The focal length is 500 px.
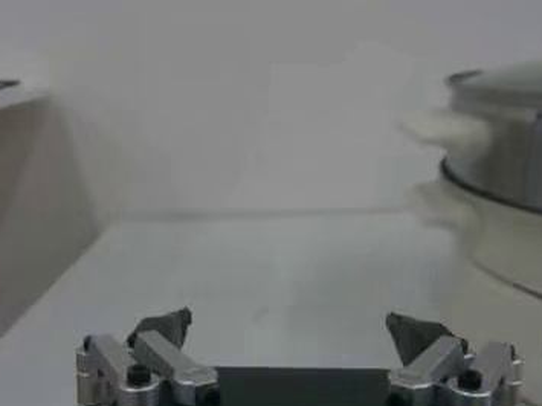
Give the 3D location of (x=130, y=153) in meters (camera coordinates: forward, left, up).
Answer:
(0.744, 0.209, 0.074)

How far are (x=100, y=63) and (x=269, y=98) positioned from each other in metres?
0.25

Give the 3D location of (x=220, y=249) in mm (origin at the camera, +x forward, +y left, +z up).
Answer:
(645, 65, -59)

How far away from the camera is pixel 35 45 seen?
2.316 feet

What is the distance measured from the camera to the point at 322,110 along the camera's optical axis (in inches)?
27.82

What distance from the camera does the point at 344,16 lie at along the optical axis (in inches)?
26.31

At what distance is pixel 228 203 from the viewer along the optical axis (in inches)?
29.80

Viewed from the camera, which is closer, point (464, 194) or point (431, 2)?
point (464, 194)

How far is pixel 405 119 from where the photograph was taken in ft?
1.27

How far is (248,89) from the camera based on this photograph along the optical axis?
27.74 inches

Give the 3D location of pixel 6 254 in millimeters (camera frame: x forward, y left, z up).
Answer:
(812, 429, -83)

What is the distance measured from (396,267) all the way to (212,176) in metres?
0.31

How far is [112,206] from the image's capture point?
2.536ft

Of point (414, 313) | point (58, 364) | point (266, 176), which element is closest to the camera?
point (58, 364)

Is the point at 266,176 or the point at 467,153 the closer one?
the point at 467,153

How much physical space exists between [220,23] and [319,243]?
0.33 m

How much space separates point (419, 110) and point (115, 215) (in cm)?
47.8

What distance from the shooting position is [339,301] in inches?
20.31

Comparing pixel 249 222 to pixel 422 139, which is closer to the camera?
pixel 422 139

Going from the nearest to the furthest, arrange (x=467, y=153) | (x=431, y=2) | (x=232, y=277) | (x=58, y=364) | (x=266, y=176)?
(x=467, y=153), (x=58, y=364), (x=232, y=277), (x=431, y=2), (x=266, y=176)

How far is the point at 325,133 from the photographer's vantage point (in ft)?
2.35

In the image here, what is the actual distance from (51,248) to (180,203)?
231mm

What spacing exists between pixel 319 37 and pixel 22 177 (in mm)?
494
